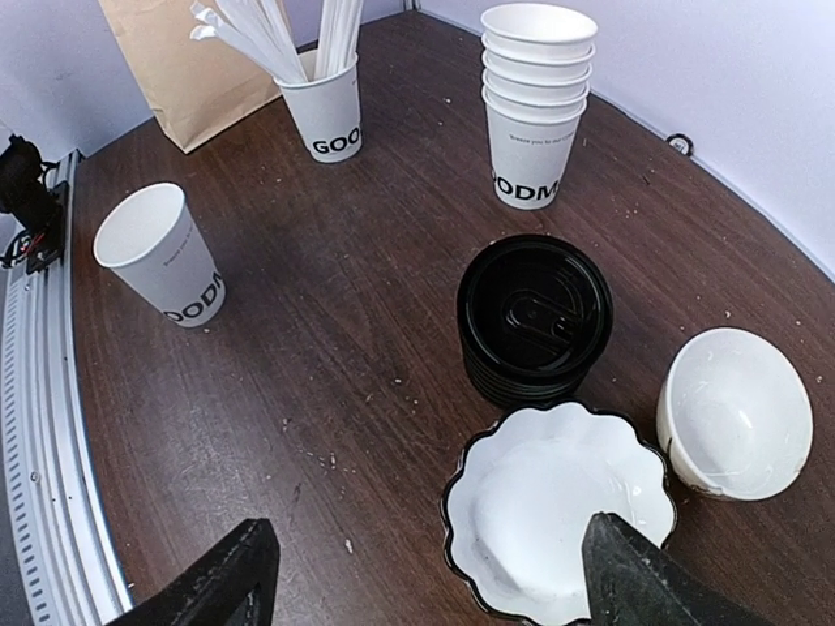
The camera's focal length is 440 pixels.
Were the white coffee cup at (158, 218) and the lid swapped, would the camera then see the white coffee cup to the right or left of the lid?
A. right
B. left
A

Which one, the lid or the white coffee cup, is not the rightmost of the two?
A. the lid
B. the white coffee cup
B

